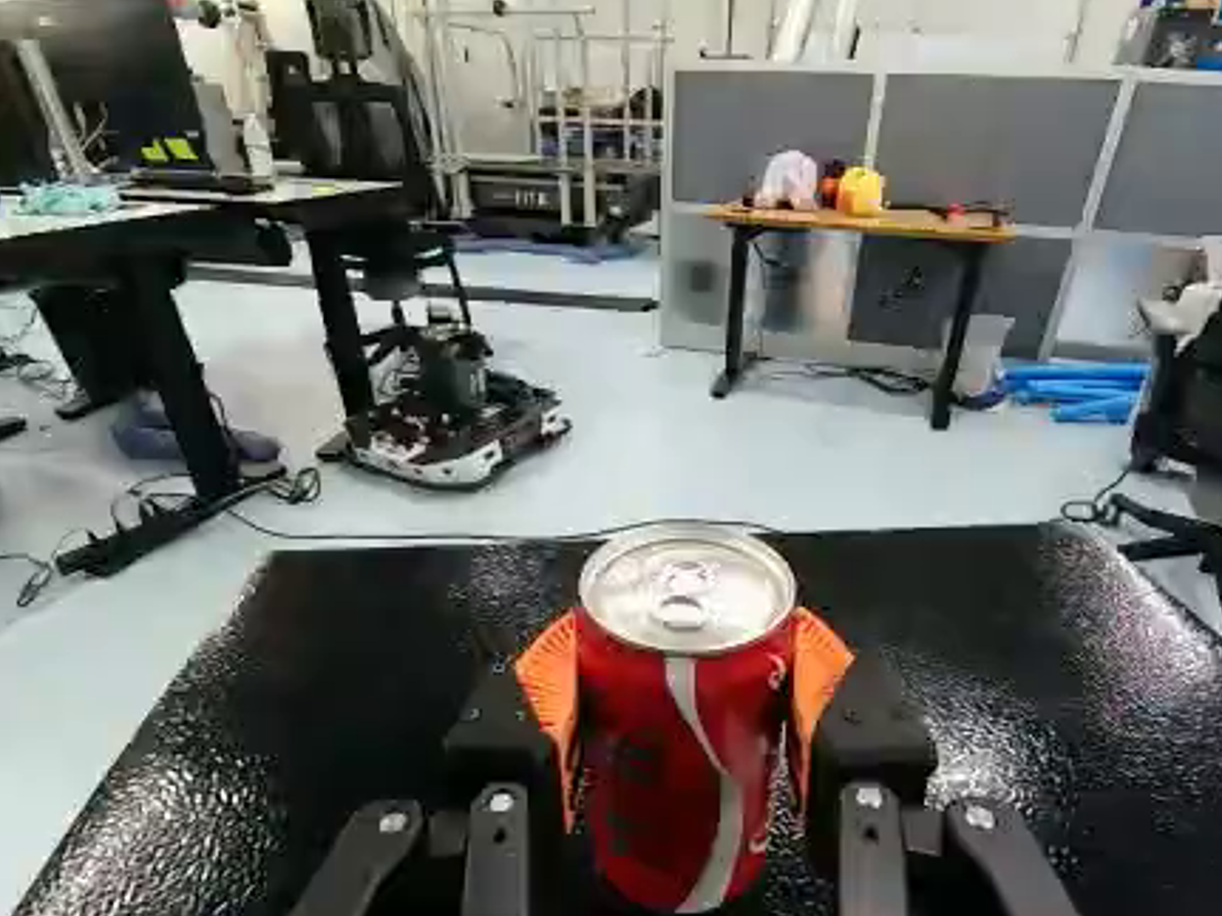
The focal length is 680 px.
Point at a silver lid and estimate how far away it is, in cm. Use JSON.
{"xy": [687, 594], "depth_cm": 16.4}
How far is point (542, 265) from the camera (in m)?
4.718
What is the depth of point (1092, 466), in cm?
234.9
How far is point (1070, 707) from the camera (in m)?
0.279
